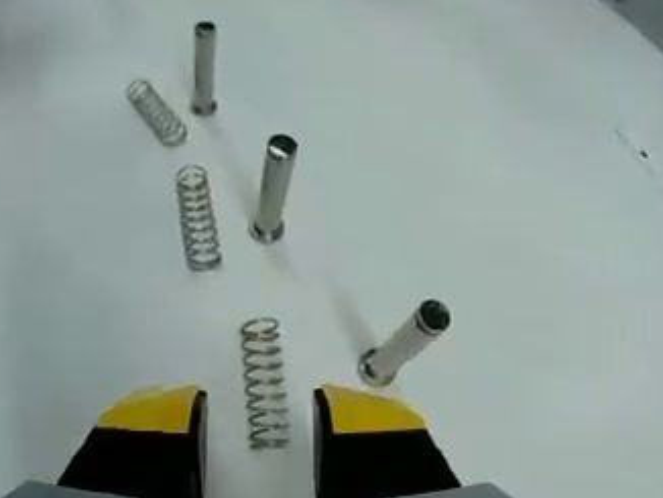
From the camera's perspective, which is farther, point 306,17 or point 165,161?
point 306,17

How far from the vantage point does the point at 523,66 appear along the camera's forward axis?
39.1 centimetres

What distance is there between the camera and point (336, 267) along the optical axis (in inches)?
8.02

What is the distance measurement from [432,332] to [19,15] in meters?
0.411

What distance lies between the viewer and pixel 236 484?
0.462 ft

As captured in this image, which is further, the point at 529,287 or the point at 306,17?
the point at 306,17

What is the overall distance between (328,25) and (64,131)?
23.9 centimetres

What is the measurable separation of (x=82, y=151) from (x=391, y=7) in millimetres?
339

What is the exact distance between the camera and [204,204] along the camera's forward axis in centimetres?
20.2

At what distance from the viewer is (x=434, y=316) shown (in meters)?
0.133

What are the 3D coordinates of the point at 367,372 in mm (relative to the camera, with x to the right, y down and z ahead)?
(16, 52, 177)

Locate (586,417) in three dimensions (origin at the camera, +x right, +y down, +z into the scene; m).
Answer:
(0.140, 0.091, 0.189)

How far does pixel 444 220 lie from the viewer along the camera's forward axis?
0.238 metres

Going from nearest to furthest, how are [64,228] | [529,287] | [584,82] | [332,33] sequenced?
[64,228], [529,287], [332,33], [584,82]

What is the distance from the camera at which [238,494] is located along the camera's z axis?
0.139m

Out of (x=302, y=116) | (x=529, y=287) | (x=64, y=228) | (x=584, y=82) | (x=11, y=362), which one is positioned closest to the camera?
(x=11, y=362)

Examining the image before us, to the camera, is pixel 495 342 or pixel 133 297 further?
pixel 495 342

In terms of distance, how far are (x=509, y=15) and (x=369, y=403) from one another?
556mm

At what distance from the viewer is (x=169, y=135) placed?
0.218 m

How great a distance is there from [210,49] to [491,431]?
0.235 m

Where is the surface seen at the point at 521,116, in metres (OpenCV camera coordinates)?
(0.164, -0.104, 0.326)

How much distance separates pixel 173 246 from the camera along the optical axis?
7.42 inches

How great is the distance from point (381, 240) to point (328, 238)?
0.028 m
